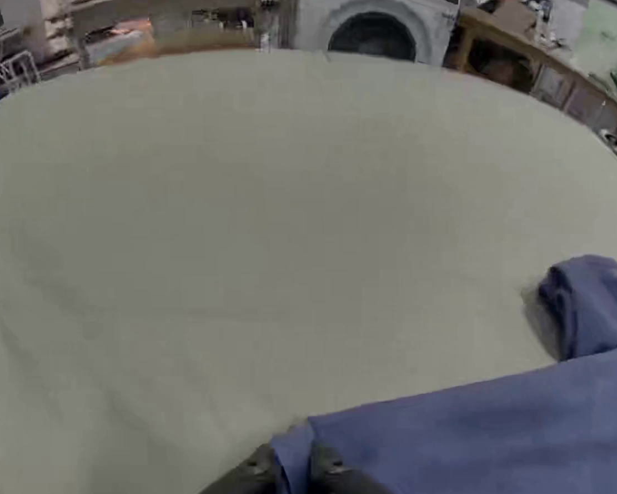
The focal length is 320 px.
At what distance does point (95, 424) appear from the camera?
0.106 metres

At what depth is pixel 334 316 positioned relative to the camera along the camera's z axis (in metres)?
0.164

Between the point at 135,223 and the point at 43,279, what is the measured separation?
0.073 metres

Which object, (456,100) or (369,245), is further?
(456,100)

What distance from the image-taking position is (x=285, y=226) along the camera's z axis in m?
0.207

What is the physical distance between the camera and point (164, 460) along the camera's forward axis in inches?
4.04

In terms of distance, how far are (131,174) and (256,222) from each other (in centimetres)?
12.5

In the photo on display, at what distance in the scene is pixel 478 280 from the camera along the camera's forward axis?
19.8 centimetres

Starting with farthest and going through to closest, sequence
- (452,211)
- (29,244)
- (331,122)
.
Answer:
(331,122) → (452,211) → (29,244)

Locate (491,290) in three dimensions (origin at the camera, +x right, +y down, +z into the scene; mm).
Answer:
(126, 25, 194)

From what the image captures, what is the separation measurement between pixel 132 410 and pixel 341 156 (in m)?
0.251

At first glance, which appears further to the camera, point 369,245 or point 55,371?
point 369,245

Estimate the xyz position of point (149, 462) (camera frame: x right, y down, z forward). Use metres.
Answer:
(-0.068, 0.089, 0.101)

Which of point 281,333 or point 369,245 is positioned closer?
point 281,333

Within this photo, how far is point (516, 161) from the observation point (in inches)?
14.17

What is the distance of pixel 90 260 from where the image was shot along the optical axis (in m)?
0.169

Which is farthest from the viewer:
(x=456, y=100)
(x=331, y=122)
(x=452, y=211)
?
(x=456, y=100)

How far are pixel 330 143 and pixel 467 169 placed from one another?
147 mm

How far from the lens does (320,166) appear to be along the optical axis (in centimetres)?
26.3

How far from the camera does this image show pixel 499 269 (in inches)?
8.25

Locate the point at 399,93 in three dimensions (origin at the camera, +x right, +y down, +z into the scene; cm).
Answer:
(14.0, -24.2, 45.3)

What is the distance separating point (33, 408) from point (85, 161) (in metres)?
0.229

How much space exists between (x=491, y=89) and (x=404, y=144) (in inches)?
23.27
